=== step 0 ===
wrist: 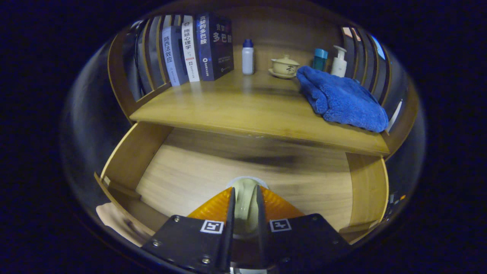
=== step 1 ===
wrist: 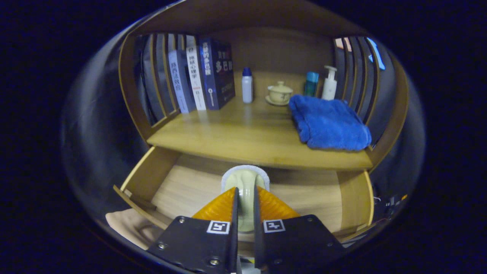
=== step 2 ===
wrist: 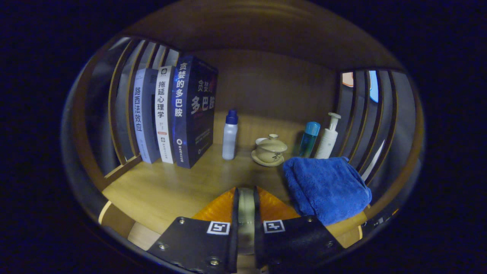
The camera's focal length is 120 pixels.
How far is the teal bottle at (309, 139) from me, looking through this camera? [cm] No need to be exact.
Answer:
The camera is separated from the teal bottle at (309, 139) by 30 centimeters.
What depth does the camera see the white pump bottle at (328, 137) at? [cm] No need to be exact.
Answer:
Looking through the camera, the white pump bottle at (328, 137) is about 29 centimeters away.
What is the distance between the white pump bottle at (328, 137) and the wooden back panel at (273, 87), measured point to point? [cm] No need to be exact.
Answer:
Taking depth into account, the white pump bottle at (328, 137) and the wooden back panel at (273, 87) are 22 centimeters apart.
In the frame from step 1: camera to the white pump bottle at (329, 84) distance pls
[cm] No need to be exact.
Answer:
The depth of the white pump bottle at (329, 84) is 29 centimeters.
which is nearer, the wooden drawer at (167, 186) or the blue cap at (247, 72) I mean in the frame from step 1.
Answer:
Out of the wooden drawer at (167, 186) and the blue cap at (247, 72), closest to the camera is the wooden drawer.
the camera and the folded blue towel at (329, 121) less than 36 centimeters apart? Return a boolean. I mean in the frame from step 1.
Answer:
true
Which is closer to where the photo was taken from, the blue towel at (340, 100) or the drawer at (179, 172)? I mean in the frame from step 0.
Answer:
Measured from the camera, the closer of the blue towel at (340, 100) and the drawer at (179, 172) is the blue towel.
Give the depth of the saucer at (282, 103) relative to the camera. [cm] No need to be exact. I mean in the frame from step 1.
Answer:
The saucer at (282, 103) is at a depth of 36 centimeters.
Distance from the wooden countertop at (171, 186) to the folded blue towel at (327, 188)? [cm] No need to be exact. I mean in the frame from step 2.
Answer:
The Euclidean distance from the folded blue towel at (327, 188) to the wooden countertop at (171, 186) measures 28 centimeters.
